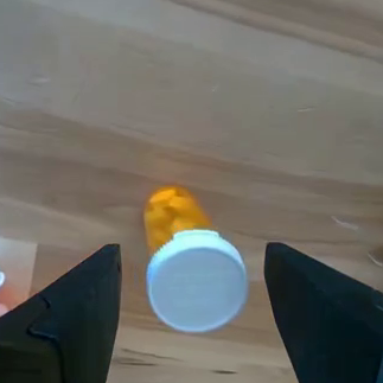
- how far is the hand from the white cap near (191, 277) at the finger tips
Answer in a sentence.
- From the fingertips, the distance to the white cap near (191, 277) comes to 0.014 m.
